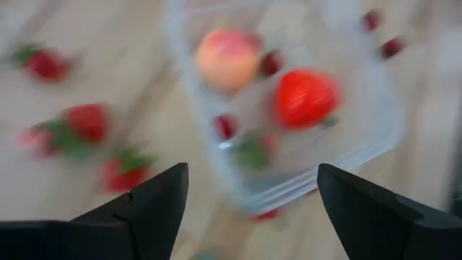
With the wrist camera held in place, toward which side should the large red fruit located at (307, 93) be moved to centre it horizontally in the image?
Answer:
left
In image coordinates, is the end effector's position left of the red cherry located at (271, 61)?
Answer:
Yep.
